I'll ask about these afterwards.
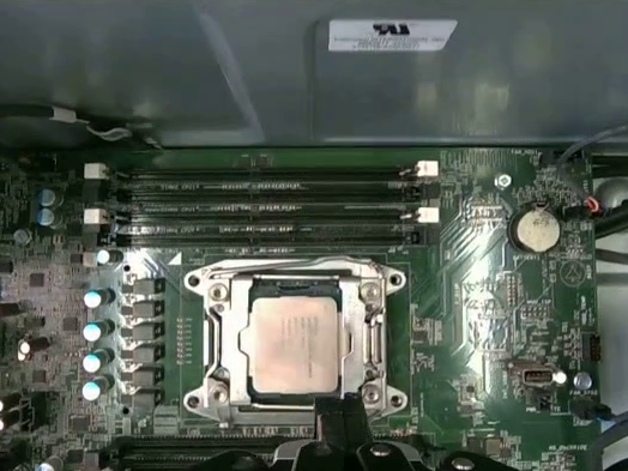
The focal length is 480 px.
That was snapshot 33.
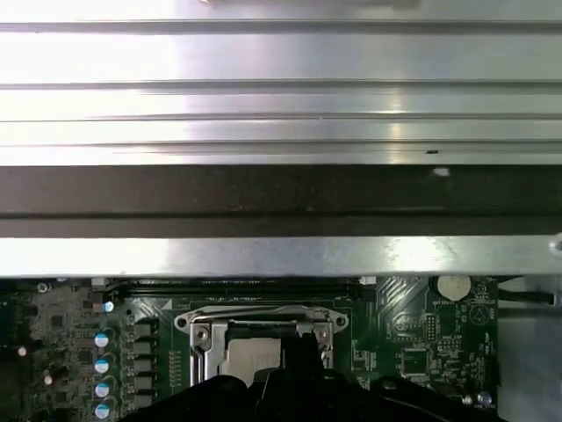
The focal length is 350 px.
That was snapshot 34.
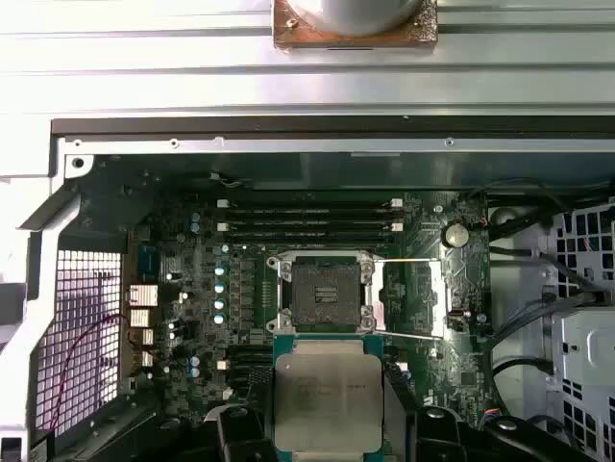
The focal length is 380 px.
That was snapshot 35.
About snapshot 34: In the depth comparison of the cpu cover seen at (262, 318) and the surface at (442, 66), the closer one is the cpu cover seen at (262, 318).
